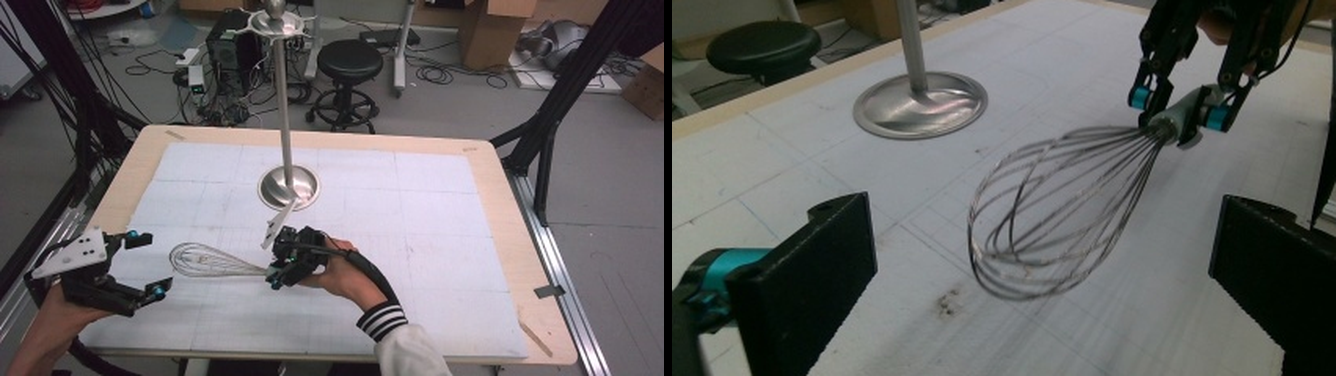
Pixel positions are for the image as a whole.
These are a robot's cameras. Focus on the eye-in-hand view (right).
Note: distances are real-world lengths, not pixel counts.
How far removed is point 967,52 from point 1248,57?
37.0 cm

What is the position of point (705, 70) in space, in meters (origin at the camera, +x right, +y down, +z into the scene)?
(-1.465, -0.576, 1.725)

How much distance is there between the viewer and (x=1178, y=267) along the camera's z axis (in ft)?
0.786

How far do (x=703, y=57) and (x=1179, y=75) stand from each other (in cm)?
222.3

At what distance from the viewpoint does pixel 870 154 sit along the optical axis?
329 millimetres

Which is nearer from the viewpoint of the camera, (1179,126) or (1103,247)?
(1179,126)

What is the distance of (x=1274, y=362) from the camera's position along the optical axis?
0.193 metres

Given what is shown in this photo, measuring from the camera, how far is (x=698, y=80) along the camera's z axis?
1690 mm

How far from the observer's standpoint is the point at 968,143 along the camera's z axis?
0.343 meters

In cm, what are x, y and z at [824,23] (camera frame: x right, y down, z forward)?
(-122.1, -112.2, 239.3)

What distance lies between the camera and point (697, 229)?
0.859ft

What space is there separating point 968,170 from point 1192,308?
198 mm

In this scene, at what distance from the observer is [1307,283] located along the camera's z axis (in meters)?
0.064

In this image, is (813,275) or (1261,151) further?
(1261,151)

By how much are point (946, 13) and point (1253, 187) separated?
247.6 centimetres

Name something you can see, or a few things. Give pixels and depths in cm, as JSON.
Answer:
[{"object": "whisk", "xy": [1053, 216], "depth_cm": 27.3}]

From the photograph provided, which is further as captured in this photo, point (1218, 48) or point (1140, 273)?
point (1218, 48)

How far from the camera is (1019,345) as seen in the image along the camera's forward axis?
0.656 ft
